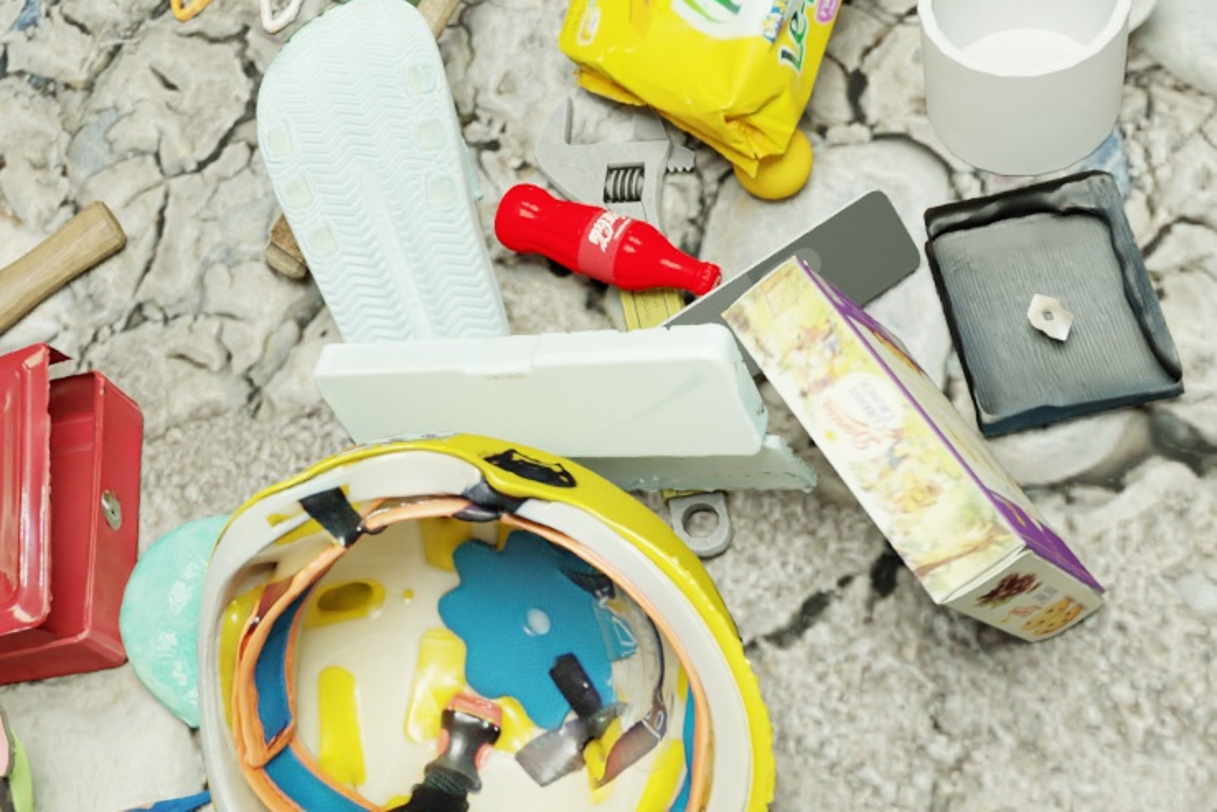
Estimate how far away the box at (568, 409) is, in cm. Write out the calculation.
Opposite edges: (326, 403), (765, 403)
Physical span ≈ 19.6 cm
Span in the image = 765 - 326 = 439 px
Focal length ≈ 1510 px
Distance from the camera = focal length * physical span / span in the image = 1510 * 19.6 / 439 = 67.4 cm
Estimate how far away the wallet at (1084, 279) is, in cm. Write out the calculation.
Opposite edges: (1017, 188), (1087, 415)
Physical span ≈ 11.0 cm
Span in the image = sqrt((1087 - 1017)^2 + (415 - 188)^2) = 238 px
Distance from the camera = focal length * physical span / span in the image = 1510 * 11.0 / 238 = 69.8 cm
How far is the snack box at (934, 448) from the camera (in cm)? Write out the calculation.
Opposite edges: (761, 278), (1051, 636)
Physical span ≈ 19.1 cm
Span in the image = sqrt((1051 - 761)^2 + (636 - 278)^2) = 461 px
Distance from the camera = focal length * physical span / span in the image = 1510 * 19.1 / 461 = 62.6 cm
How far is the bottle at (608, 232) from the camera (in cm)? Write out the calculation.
Opposite edges: (497, 209), (719, 282)
Physical span ≈ 11.8 cm
Span in the image = sqrt((719 - 497)^2 + (282 - 209)^2) = 234 px
Distance from the camera = focal length * physical span / span in the image = 1510 * 11.8 / 234 = 76.1 cm
